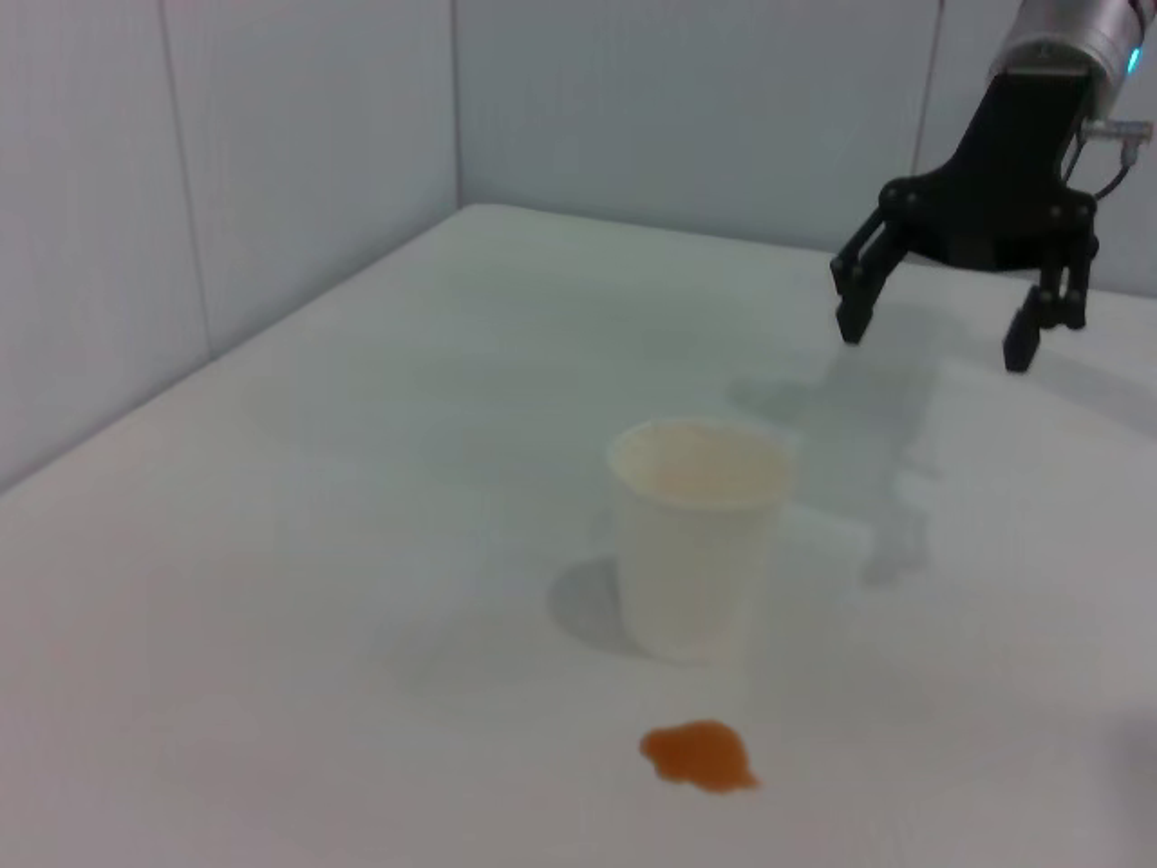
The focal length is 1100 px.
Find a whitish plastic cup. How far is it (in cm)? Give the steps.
Pixel: (700, 483)
Edge pixels: (701, 420), (701, 660)
Span in pixels = 660 - 420 = 240 px
Physical span ≈ 10.0 cm
Depth = focal length * physical span / span in pixels = 1100 * 10.0 / 240 = 45.8 cm
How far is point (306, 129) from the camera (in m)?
0.752
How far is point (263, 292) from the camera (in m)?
0.738
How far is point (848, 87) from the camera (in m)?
0.858
